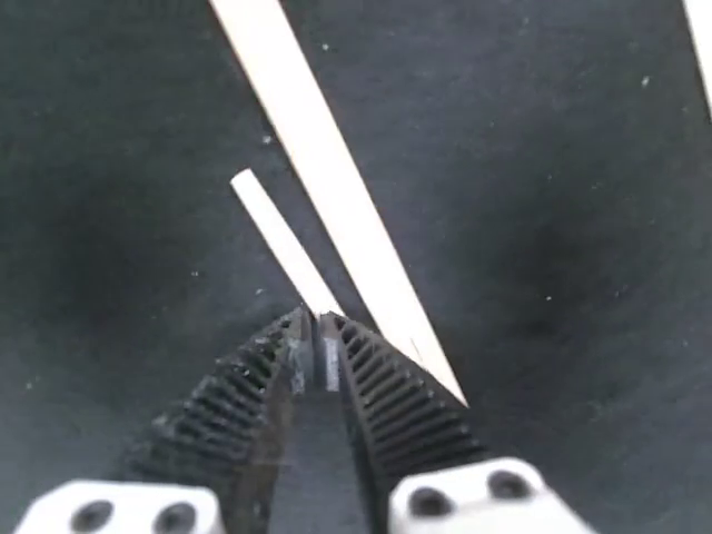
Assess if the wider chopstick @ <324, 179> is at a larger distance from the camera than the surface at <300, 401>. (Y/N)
N
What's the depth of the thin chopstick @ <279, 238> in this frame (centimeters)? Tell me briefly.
Measured from the camera, the thin chopstick @ <279, 238> is 13.1 centimeters away.
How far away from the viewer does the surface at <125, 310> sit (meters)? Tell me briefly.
In this image, the depth of the surface at <125, 310> is roughly 0.138 meters.
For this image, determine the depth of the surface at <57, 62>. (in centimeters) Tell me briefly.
The distance from the camera to the surface at <57, 62> is 11.1 centimeters.
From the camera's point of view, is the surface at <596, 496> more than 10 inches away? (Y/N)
N
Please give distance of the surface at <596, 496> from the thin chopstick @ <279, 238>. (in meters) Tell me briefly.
Measured point to point, the surface at <596, 496> and the thin chopstick @ <279, 238> are 0.142 meters apart.
